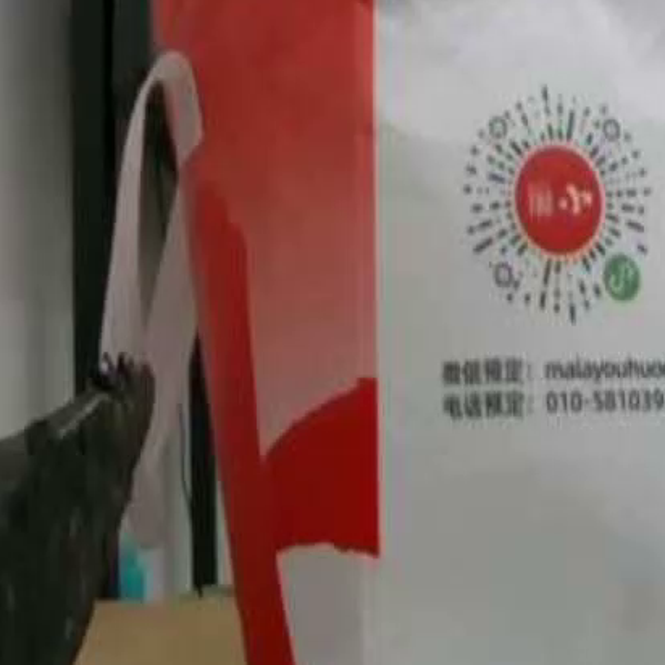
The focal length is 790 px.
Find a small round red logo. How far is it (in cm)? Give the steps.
Position in the image: (557, 205)
Edge pixels: (515, 200), (602, 200)
Apparent size = 602 - 515 = 87 px
Physical size ≈ 2.1 cm
Distance from the camera = focal length × physical size / apparent size = 790 × 2.1 / 87 = 19.1 cm
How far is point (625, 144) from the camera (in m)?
0.195
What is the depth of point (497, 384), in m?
0.185
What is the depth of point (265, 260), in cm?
21.1
